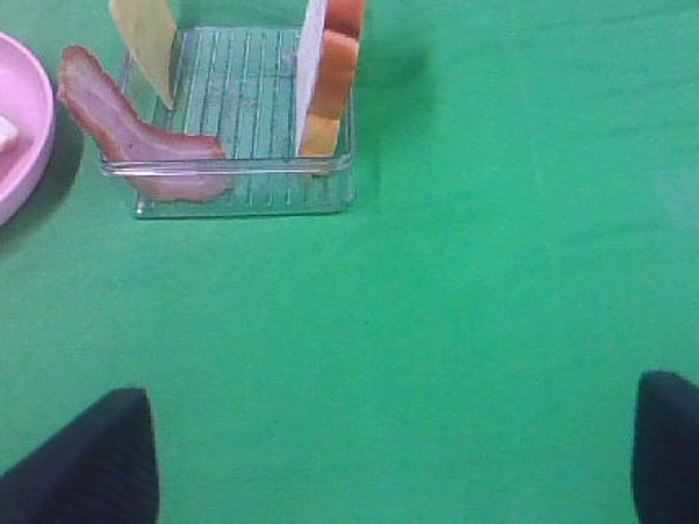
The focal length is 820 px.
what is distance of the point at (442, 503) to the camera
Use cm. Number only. 36.4
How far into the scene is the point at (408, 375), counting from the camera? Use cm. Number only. 40.2
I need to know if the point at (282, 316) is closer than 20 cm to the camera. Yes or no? no
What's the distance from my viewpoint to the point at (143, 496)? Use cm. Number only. 11.5
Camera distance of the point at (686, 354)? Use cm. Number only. 40.6
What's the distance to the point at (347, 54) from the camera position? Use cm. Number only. 41.4
